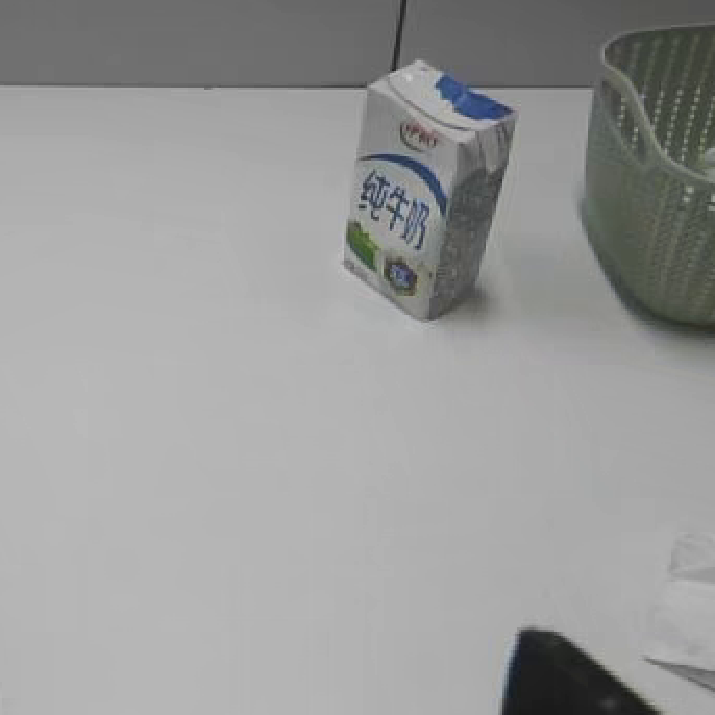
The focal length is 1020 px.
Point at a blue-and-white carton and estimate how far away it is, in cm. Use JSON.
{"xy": [432, 161], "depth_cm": 46.8}
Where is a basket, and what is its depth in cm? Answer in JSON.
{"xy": [709, 255], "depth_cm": 47.0}
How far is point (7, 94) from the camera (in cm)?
67.2
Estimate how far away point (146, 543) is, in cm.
42.9
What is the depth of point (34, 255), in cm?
55.9
